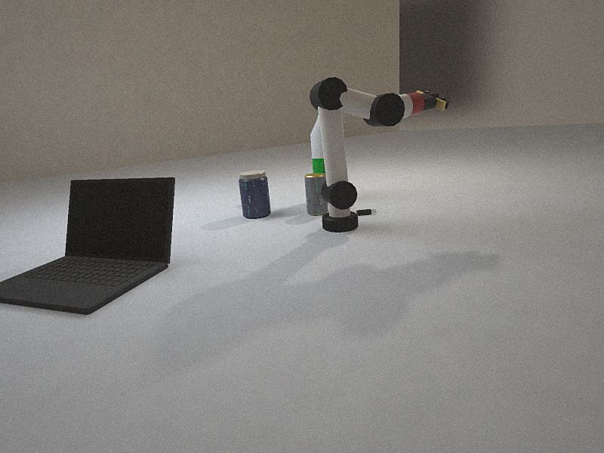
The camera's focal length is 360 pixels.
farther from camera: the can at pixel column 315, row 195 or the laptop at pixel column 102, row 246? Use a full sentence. Comparing the laptop at pixel column 102, row 246 and the can at pixel column 315, row 195, the more distant object is the can.
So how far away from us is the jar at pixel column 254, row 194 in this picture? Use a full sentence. Seen from the camera, the jar at pixel column 254, row 194 lies at a depth of 42.8 inches.
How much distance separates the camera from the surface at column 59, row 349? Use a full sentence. The range from the camera to the surface at column 59, row 349 is 19.8 inches.
